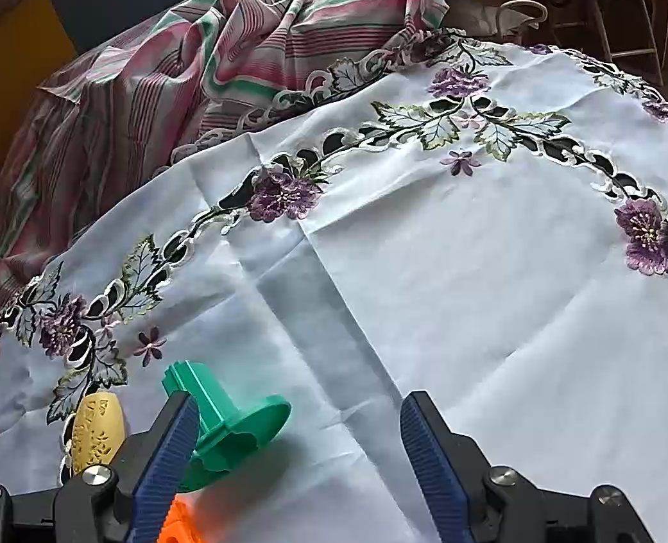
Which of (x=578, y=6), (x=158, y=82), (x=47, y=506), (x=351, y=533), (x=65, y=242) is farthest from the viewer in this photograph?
(x=578, y=6)

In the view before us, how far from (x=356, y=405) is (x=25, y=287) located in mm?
397

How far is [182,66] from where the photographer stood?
43.1 centimetres

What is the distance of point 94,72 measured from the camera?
441 mm

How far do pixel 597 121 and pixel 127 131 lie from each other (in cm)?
51.3

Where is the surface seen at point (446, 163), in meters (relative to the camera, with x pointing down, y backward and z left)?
(-0.082, -0.286, -0.087)

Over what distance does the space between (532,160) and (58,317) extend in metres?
0.437

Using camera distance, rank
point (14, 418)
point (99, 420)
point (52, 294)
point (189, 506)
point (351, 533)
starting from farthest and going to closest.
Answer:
point (52, 294), point (14, 418), point (99, 420), point (189, 506), point (351, 533)

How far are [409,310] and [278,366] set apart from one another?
83 millimetres

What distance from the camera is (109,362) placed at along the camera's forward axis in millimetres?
257

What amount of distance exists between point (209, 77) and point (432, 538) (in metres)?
0.459

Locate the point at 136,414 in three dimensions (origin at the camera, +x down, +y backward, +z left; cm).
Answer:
(9.5, -22.6, 13.0)

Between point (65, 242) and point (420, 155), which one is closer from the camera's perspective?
point (420, 155)

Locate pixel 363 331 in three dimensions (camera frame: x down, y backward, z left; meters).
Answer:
(0.034, -0.222, -0.017)

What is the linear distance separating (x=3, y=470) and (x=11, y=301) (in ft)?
0.729

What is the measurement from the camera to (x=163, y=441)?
3.29 inches

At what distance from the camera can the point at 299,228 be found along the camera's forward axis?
11.20 inches

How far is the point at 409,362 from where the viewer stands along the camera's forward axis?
0.668 ft

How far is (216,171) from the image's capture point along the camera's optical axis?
35.6cm

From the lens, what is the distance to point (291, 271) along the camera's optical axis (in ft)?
0.850

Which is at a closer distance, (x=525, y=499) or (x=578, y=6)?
(x=525, y=499)

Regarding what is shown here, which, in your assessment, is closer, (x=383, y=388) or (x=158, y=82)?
(x=383, y=388)

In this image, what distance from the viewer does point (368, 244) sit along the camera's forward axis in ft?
0.839
